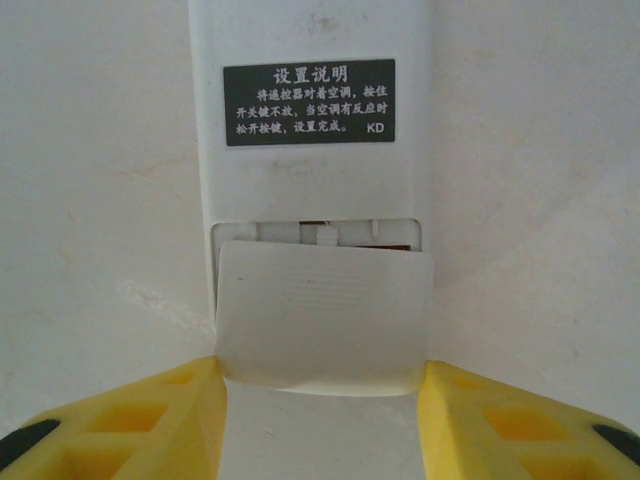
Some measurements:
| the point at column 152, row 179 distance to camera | 108 millimetres |
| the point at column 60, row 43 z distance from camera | 104 millimetres |
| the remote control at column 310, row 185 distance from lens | 87 millimetres |
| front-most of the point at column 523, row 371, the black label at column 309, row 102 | The black label at column 309, row 102 |
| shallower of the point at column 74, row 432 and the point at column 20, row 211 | The point at column 74, row 432 |
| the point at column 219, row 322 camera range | 89 millimetres |
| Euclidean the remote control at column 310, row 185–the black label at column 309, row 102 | 18 millimetres |
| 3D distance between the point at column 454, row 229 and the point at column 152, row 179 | 83 millimetres |
